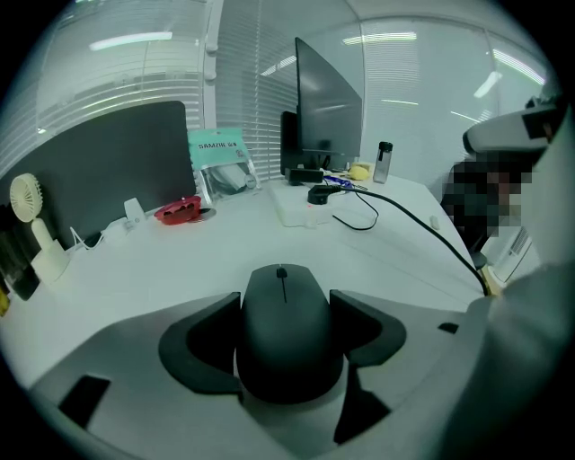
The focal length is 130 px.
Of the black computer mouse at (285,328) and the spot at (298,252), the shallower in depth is the black computer mouse at (285,328).
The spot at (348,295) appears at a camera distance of 8 cm.
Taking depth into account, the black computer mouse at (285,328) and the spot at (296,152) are 55 cm apart.
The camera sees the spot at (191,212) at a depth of 22 cm.
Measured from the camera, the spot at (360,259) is 16 cm away.
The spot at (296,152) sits 49 cm from the camera.
